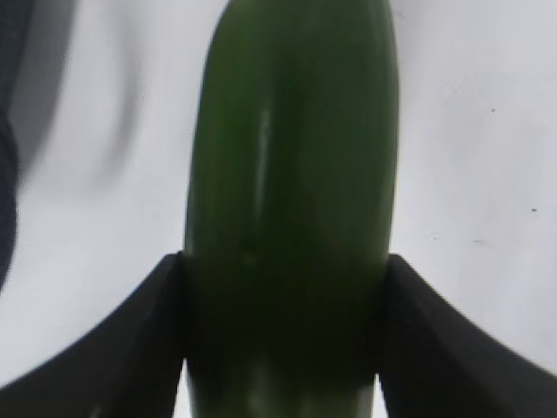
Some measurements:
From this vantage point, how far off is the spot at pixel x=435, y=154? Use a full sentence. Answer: The distance from the camera to the spot at pixel x=435, y=154 comes out to 24 cm.
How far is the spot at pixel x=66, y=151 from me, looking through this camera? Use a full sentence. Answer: Relative to the camera, the spot at pixel x=66, y=151 sits at a depth of 25 cm.
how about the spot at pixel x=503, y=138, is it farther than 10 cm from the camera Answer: yes
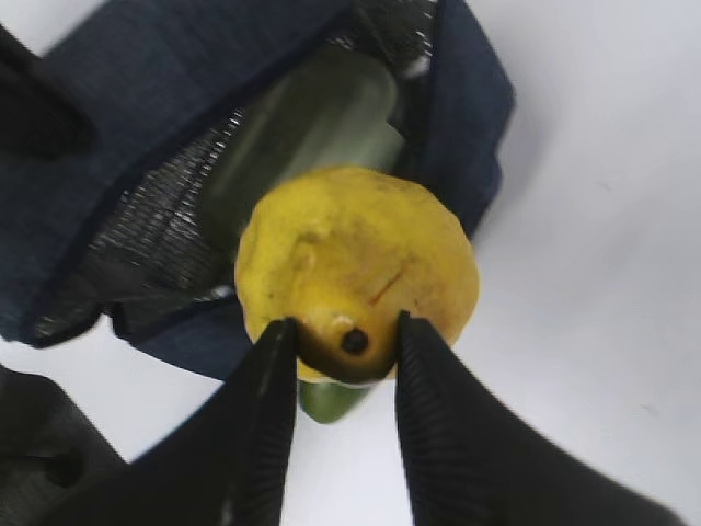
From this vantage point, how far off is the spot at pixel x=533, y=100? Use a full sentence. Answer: The distance from the camera to the spot at pixel x=533, y=100 comes out to 35 cm.
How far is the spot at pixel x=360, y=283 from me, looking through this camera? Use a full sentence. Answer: Relative to the camera, the spot at pixel x=360, y=283 sits at a depth of 13 cm.
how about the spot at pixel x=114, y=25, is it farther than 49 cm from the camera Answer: no
